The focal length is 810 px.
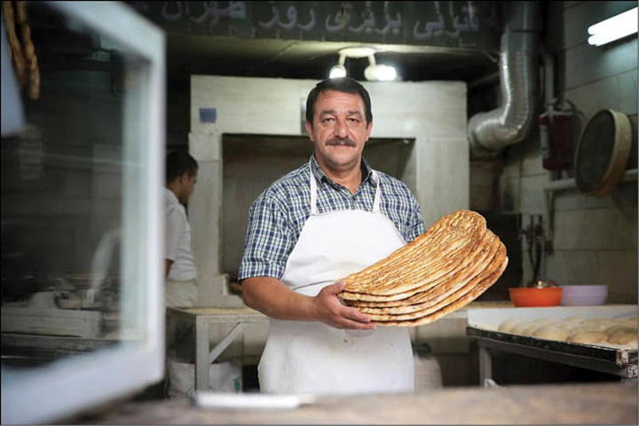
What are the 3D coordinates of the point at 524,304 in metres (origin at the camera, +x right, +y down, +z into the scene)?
(1.05, 0.47, 4.16)

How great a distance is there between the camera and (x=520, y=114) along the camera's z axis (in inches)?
206

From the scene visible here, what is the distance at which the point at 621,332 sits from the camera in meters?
3.26

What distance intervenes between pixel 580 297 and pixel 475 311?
64cm

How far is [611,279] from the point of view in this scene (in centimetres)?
472

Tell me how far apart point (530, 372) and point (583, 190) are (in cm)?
124

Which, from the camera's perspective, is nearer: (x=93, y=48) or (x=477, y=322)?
(x=93, y=48)

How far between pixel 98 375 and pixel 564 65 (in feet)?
15.2

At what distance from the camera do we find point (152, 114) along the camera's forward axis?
3.82 ft

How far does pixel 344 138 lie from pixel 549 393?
47.7 inches

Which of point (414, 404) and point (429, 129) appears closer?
point (414, 404)

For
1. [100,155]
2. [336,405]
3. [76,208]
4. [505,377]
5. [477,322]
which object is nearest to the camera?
[336,405]

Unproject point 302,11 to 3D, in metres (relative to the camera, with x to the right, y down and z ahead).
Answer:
(-0.11, -1.25, 5.02)

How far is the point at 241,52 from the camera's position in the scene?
5.62m

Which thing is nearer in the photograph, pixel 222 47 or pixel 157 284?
pixel 157 284

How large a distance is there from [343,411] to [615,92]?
3956 mm

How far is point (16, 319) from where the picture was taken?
178 cm

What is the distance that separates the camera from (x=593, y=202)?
485cm

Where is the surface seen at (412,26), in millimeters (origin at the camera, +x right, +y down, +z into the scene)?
(587, -1183, 5121)

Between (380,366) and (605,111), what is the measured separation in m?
2.65

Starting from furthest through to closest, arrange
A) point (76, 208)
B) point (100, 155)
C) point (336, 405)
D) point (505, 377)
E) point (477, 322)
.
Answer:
point (505, 377), point (477, 322), point (76, 208), point (100, 155), point (336, 405)

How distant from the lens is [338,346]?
2.34 m

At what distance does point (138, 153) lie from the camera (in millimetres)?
1174
